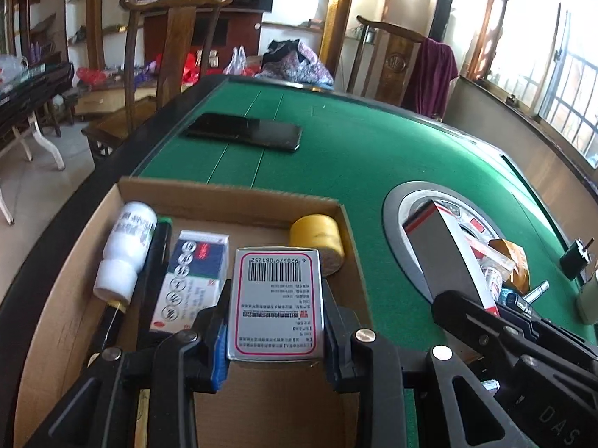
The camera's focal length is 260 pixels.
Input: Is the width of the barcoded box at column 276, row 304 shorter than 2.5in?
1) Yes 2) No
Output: 1
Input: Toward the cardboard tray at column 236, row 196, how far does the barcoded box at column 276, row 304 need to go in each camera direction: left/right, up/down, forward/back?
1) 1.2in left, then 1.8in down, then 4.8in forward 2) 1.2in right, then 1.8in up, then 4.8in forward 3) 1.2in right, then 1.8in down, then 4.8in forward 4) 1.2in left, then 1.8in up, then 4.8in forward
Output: 4
